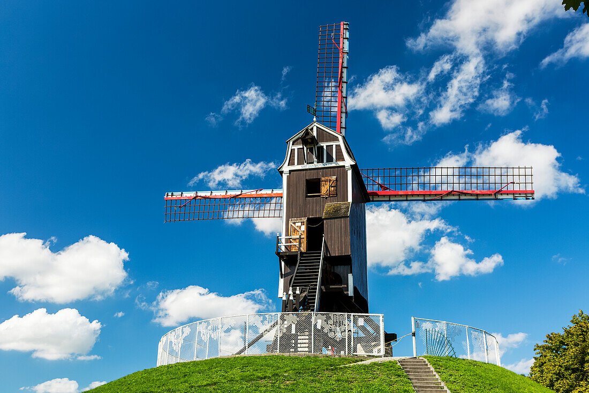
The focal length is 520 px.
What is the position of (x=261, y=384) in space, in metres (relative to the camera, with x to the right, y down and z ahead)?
(-1.08, 6.07, 16.70)

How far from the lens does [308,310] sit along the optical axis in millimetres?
23812

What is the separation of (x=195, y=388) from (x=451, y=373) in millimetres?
8692

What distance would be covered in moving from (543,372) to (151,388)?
30.6 metres

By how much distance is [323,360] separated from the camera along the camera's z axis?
19000 millimetres

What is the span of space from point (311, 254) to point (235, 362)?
28.7 ft

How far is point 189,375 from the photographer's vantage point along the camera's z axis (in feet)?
59.8

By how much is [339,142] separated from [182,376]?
15911 mm

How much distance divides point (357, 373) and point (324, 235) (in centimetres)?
1047

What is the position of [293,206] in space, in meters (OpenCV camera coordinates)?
(-0.07, 0.57, 28.84)

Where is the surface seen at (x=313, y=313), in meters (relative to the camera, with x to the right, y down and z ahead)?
(0.72, 4.45, 19.72)

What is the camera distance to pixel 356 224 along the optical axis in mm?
29453

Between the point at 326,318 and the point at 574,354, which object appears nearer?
the point at 326,318

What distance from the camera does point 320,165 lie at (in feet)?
95.5

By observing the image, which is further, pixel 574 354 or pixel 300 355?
pixel 574 354

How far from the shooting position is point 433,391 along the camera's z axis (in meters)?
16.7

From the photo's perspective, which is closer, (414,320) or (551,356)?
(414,320)

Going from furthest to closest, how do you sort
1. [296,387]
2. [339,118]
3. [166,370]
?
[339,118] → [166,370] → [296,387]

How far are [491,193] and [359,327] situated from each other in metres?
18.5

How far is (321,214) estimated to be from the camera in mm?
28203

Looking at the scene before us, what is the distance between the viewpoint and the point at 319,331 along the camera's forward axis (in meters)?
19.8

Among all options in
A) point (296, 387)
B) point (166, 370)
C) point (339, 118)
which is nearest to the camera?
point (296, 387)

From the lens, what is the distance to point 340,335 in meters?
19.9
